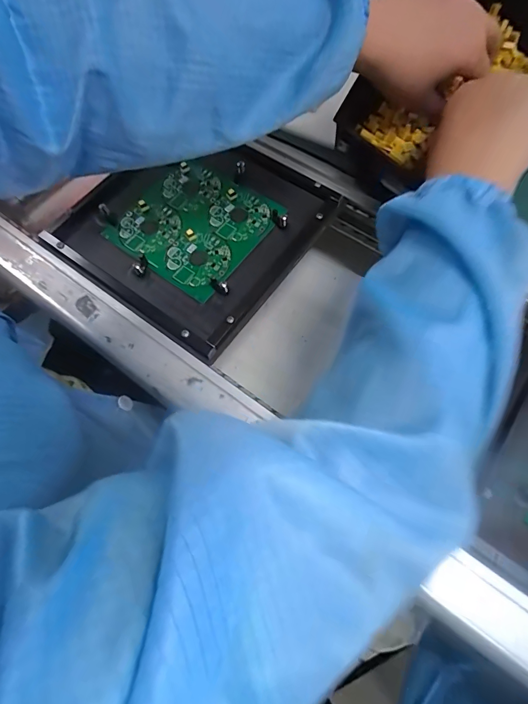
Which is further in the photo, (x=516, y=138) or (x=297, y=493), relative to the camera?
(x=516, y=138)

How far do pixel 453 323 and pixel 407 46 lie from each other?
292 mm

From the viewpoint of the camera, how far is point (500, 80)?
272 millimetres

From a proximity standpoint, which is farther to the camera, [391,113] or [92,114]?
[391,113]

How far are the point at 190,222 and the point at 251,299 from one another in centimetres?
11.7

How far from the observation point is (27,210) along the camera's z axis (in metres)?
0.54

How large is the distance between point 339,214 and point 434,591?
1.217ft

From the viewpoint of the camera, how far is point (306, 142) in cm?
43.2

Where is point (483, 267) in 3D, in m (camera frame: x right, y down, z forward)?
(0.122, -0.047, 0.209)

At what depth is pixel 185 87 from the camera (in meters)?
0.26

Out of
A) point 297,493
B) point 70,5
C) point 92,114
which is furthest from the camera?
point 92,114

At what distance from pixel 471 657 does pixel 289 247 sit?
51.0 cm

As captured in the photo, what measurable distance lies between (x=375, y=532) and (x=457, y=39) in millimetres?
392

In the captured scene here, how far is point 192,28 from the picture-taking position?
245 mm

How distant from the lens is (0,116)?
0.23 meters

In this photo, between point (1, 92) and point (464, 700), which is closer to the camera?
point (1, 92)

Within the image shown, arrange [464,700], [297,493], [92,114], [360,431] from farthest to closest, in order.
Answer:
[464,700], [92,114], [360,431], [297,493]

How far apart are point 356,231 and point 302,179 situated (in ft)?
0.28

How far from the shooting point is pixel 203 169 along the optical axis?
43.6cm

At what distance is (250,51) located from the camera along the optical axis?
10.57 inches

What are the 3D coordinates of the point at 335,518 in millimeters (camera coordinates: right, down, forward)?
(27, 63, 143)

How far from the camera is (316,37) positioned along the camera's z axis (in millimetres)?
271

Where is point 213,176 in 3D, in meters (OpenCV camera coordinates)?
(-0.059, -0.202, 0.434)
